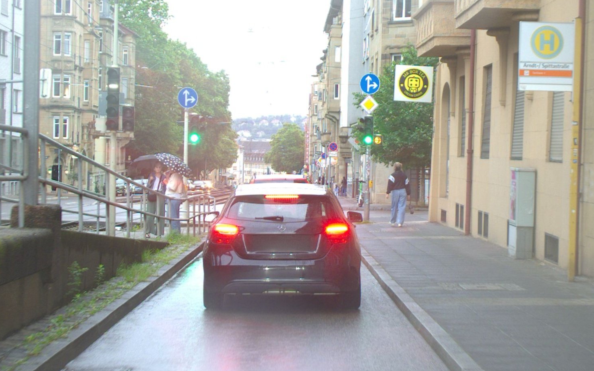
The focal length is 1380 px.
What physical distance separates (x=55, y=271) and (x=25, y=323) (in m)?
0.86

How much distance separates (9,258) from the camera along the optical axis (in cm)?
1034

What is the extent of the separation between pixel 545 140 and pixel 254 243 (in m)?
10.1

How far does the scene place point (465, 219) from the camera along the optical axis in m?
34.9

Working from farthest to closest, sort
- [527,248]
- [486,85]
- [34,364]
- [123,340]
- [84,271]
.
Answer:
1. [486,85]
2. [527,248]
3. [84,271]
4. [123,340]
5. [34,364]

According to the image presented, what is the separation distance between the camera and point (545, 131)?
2347 cm

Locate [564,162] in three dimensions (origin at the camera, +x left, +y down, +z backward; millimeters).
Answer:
(-4285, -366, -22062)

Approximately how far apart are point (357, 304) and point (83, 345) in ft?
14.2

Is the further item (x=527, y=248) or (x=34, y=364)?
(x=527, y=248)

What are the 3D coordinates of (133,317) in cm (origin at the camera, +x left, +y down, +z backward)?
(171, 137, -1438)

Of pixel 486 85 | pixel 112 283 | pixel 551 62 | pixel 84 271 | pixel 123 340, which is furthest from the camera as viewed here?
pixel 486 85

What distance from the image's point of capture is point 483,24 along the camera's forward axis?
2572cm

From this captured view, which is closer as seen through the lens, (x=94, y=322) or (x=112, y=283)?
(x=94, y=322)

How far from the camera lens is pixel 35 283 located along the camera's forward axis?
12.0m

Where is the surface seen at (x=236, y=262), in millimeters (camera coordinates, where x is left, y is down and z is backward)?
(654, 817, -14785)

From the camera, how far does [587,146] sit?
1835cm

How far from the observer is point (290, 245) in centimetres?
1473

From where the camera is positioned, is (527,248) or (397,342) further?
(527,248)

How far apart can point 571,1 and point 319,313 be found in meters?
8.63

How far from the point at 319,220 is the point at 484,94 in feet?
55.4

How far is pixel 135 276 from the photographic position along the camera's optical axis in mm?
18161

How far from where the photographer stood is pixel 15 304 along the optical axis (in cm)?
1112

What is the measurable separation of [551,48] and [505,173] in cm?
996
